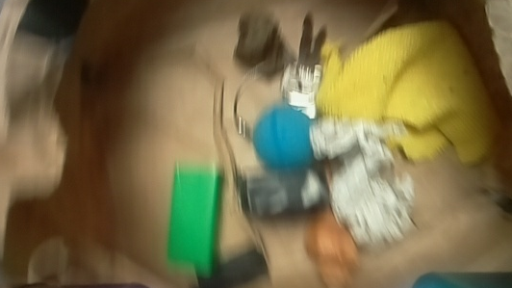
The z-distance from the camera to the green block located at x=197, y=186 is 8 inches.
